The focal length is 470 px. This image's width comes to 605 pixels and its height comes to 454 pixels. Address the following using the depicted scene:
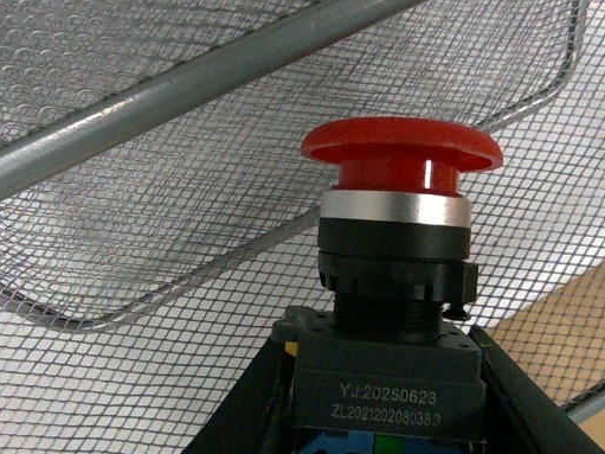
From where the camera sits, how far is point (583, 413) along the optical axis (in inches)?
4.38

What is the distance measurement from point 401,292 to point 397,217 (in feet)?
0.04

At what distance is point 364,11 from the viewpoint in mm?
85

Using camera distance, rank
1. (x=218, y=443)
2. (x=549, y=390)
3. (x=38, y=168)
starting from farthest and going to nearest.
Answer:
(x=549, y=390) → (x=38, y=168) → (x=218, y=443)

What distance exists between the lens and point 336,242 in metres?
0.09

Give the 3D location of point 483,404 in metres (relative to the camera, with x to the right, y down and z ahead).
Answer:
(0.030, 0.029, 0.076)

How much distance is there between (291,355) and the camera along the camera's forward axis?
8.4 cm

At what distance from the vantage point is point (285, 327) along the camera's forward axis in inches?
3.48

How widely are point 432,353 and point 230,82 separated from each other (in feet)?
0.20

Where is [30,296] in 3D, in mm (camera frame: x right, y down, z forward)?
(-80, 20, 142)

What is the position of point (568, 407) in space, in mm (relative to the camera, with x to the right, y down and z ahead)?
(66, 44, 112)

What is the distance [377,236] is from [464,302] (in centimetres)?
1.9

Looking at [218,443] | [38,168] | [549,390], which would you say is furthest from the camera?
[549,390]

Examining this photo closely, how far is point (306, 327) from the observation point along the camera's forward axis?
8.6 centimetres

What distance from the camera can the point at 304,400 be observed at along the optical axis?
7.8 centimetres

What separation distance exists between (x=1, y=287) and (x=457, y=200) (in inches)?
5.16

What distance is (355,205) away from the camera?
82 mm

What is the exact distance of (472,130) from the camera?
7.8 cm

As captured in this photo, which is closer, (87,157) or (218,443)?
(218,443)

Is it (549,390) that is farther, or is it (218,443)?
(549,390)

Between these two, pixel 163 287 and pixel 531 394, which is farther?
pixel 163 287
